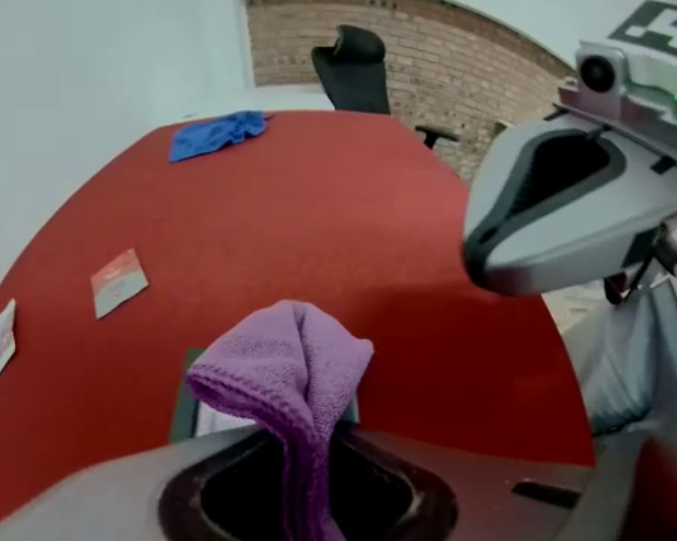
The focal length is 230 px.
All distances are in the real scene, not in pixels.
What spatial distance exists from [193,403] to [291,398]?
8.2 cm

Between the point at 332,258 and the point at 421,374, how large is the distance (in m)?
0.129

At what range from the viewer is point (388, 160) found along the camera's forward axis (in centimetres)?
41.2

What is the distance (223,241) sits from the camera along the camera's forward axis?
0.734 ft

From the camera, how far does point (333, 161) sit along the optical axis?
38.1cm

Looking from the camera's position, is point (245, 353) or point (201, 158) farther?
point (201, 158)

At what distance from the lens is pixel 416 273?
222mm

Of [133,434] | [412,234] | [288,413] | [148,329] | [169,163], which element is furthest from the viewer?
[169,163]

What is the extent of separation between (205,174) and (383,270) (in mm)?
324

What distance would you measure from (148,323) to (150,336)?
1.5 cm

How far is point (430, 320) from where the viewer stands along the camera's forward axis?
0.186m

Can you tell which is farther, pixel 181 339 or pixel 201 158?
pixel 201 158

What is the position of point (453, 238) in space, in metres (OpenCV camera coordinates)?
(0.137, -0.040, 0.270)

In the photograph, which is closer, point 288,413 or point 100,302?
point 288,413

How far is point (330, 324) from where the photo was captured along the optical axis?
13.1cm

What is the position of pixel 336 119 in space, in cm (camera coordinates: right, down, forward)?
(0.7, -41.5, 59.2)

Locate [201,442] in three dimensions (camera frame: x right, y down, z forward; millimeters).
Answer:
(-46, 59, 56)

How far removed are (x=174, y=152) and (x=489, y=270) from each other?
57.1cm

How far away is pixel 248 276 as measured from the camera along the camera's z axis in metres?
0.196

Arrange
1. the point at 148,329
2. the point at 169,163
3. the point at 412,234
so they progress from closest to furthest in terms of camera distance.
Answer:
the point at 148,329 → the point at 412,234 → the point at 169,163

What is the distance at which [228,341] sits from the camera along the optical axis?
0.095 meters

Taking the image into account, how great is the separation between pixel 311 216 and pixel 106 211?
333 mm

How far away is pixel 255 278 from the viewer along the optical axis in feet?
0.640
